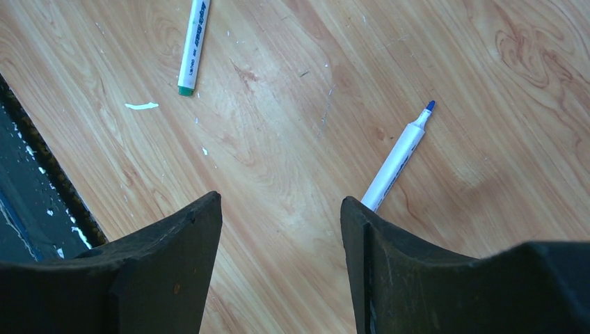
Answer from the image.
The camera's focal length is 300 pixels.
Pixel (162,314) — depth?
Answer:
83 mm.
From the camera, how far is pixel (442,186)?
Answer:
211 mm.
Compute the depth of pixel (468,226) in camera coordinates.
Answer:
210 mm.
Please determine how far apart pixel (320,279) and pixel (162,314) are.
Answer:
176 mm.
